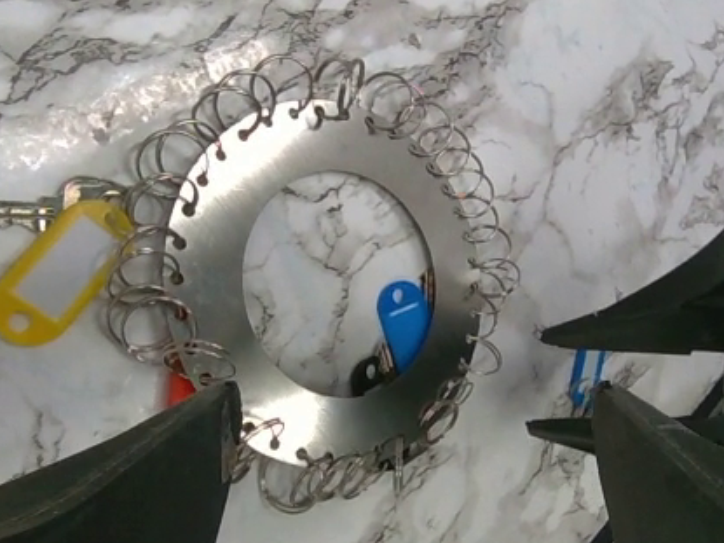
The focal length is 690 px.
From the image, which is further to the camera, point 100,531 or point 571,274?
point 571,274

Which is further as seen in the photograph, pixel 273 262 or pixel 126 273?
pixel 273 262

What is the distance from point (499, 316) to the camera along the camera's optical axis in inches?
12.62

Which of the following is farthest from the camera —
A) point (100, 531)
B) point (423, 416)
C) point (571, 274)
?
point (571, 274)

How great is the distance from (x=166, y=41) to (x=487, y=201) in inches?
6.01

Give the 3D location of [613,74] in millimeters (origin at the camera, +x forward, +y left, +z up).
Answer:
(376, -141, 111)

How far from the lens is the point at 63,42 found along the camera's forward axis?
21.9 cm

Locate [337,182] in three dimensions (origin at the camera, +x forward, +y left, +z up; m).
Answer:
(0.271, 0.009, 0.034)

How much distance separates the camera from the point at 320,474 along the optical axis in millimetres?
263

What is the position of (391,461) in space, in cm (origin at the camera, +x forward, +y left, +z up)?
(27.7, -1.2, -7.8)

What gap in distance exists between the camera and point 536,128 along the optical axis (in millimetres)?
338

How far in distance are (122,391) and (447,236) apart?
147 mm

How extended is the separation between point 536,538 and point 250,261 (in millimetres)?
206

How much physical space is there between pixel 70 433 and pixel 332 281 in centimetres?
10.4

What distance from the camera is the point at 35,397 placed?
210 millimetres

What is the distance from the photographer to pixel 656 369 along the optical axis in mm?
396

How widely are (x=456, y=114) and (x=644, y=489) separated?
0.227m

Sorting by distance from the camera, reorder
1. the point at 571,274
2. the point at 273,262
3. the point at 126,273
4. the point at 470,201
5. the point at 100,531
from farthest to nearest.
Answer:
the point at 571,274 → the point at 470,201 → the point at 273,262 → the point at 126,273 → the point at 100,531

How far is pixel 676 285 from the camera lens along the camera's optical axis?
0.239m

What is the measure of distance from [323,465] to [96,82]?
0.503 feet

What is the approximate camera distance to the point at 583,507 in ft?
1.162

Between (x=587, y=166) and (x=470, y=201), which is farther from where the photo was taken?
(x=587, y=166)

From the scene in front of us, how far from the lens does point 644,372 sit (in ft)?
1.276
